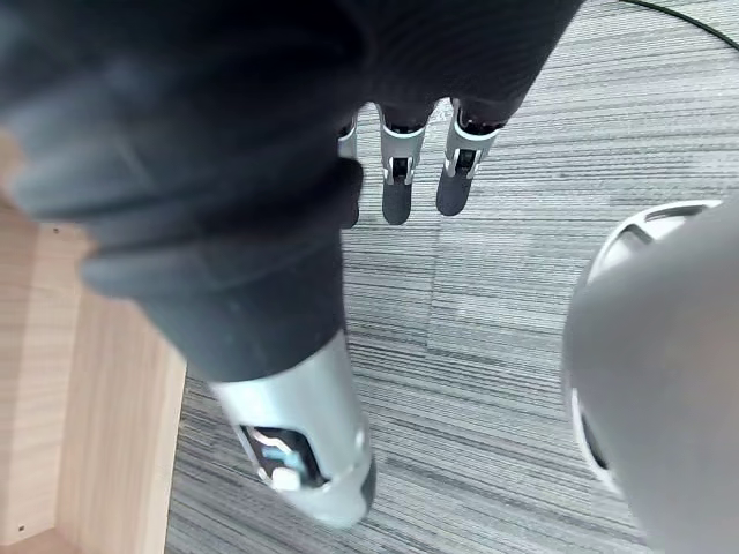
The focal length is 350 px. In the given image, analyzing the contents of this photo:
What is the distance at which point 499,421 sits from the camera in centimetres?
53.7

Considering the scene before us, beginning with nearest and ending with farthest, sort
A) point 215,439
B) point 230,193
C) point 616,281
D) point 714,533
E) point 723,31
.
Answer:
point 230,193 → point 714,533 → point 616,281 → point 723,31 → point 215,439

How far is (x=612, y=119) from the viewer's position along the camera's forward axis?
48.6 centimetres

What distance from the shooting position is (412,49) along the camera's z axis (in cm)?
5.7

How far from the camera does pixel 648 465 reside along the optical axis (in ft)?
0.357

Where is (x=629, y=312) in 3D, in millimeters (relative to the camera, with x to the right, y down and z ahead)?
(90, 7, 116)

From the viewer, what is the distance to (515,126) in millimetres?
544

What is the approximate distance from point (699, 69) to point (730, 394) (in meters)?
0.588

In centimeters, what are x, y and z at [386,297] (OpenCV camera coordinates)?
(4.9, 1.3, 63.4)

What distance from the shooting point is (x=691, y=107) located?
0.445 meters

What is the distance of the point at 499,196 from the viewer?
55.1 centimetres

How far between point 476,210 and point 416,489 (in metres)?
0.479

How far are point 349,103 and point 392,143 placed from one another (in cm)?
10.6

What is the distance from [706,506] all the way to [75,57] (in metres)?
0.158

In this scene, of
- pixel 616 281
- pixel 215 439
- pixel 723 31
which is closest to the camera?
pixel 616 281

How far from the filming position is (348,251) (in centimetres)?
67.6

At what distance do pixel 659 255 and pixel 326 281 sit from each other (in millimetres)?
117

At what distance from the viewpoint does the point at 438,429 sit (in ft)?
1.902

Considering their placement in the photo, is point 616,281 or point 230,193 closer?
point 230,193

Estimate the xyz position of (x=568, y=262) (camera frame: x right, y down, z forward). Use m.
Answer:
(0.302, -0.040, 0.504)

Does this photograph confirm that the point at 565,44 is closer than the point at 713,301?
No

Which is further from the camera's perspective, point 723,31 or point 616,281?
point 723,31

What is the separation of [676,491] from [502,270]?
1.547ft
